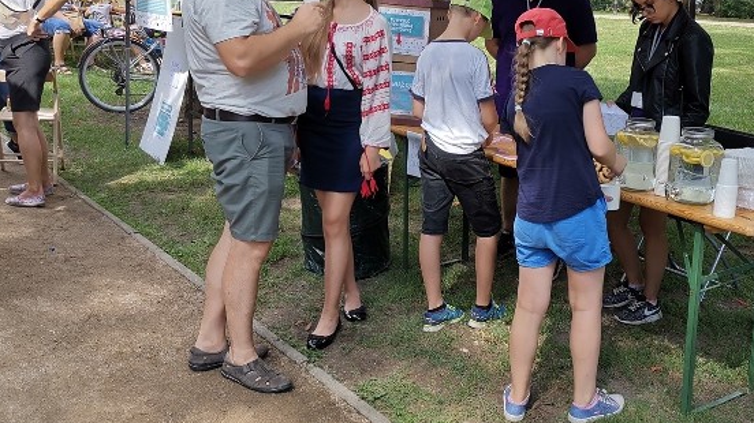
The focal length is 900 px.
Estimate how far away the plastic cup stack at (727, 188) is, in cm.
343.0
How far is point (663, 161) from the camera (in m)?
3.713
